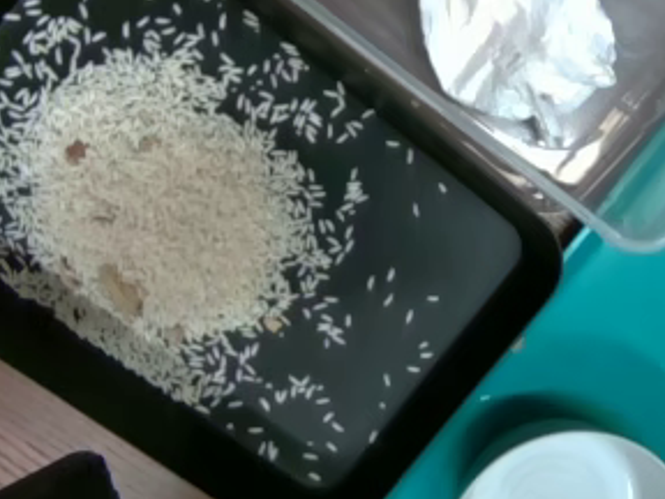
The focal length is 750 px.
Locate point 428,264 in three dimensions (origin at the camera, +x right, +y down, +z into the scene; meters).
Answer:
(0.047, 0.007, 0.362)

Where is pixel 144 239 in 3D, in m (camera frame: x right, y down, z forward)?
(-0.083, -0.005, 0.365)

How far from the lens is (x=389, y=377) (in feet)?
1.22

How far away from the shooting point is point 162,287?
0.37m

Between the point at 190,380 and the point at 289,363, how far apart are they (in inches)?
1.85

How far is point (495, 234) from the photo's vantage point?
0.36m

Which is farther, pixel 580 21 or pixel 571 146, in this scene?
pixel 571 146

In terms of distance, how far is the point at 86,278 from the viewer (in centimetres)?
37.0

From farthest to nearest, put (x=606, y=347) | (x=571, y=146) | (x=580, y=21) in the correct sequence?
1. (x=606, y=347)
2. (x=571, y=146)
3. (x=580, y=21)

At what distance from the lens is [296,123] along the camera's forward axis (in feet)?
1.16

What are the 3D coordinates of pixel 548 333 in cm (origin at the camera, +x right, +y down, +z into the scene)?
(10.8, 4.2, 36.4)

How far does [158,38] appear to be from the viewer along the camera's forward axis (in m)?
0.35

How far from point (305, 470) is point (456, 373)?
89mm

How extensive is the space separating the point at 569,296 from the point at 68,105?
0.25 m

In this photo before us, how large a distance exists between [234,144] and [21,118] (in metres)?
0.09

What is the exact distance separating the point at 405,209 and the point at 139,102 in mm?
128

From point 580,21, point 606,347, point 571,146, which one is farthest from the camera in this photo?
point 606,347

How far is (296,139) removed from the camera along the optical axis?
354 mm

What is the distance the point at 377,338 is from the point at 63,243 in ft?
0.49

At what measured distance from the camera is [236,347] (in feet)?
1.22

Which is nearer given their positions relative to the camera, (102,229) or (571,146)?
(571,146)

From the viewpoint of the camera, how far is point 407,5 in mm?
336

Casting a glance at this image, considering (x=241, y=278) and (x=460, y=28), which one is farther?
(x=241, y=278)
